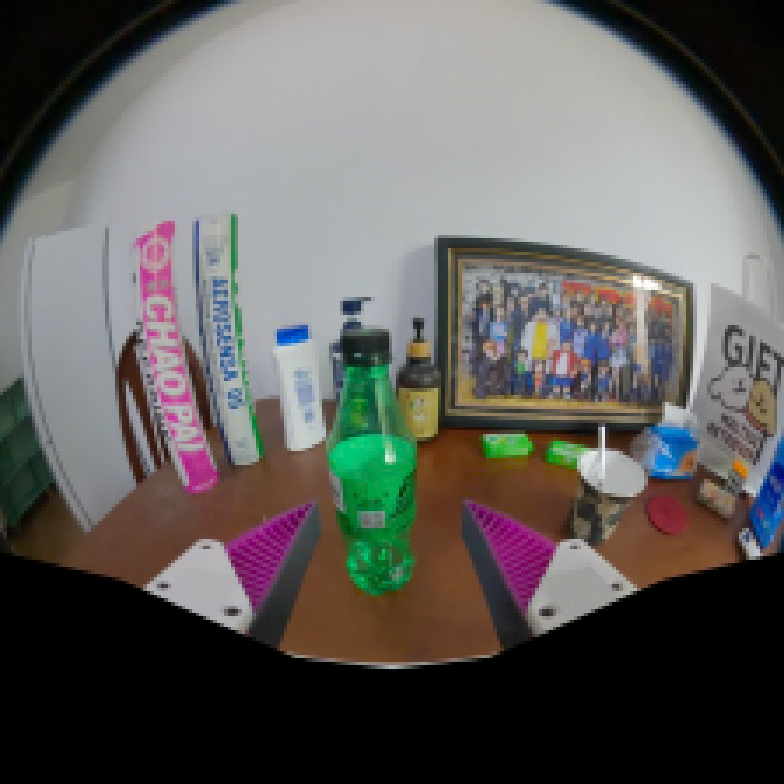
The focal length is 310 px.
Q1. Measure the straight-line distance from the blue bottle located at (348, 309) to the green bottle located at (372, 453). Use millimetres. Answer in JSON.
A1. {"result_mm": 319}

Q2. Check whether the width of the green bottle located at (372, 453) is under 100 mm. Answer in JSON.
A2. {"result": true}

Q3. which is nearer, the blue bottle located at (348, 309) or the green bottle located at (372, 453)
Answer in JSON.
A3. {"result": "green bottle"}

